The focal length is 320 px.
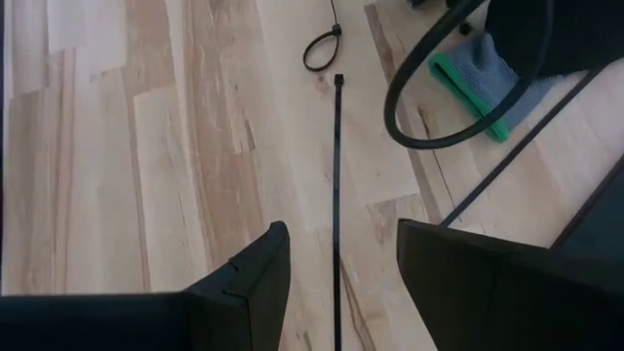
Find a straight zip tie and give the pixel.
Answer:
(336,175)

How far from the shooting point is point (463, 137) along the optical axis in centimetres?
23.2

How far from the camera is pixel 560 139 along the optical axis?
0.733ft

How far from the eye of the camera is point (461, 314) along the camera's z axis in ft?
0.225

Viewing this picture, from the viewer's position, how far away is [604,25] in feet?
0.721

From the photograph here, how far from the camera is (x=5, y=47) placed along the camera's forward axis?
12.79 inches

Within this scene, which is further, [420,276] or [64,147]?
[64,147]

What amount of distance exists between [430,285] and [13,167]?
0.381 metres

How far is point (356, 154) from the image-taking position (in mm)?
245

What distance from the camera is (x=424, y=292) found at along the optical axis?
0.084 metres

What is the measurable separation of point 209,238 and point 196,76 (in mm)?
145

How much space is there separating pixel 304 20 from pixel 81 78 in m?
0.223

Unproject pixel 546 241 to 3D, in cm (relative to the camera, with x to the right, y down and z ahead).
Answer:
(15.8, 4.3, 21.2)

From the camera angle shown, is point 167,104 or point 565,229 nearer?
point 565,229

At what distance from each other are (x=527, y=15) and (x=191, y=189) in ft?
0.955

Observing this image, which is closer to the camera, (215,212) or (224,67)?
(215,212)

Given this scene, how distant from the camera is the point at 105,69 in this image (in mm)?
300

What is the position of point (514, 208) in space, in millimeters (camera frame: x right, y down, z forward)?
(141, 21, 219)
